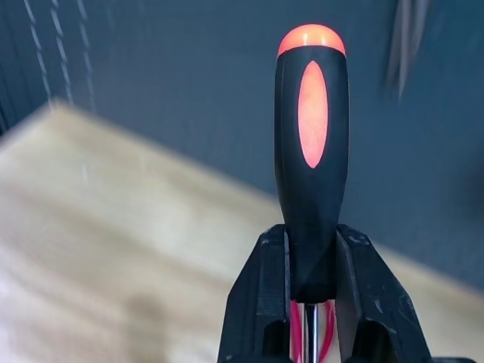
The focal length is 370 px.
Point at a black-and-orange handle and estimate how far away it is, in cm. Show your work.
Pixel: (311, 133)
Opposite edges: (311, 25), (311, 303)
Span in pixels = 303 - 25 = 278 px
Physical span ≈ 8.5 cm
Depth = focal length × physical span / span in pixels = 370 × 8.5 / 278 = 11.3 cm
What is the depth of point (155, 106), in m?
0.319
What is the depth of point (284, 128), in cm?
11.3
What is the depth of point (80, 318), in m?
0.262
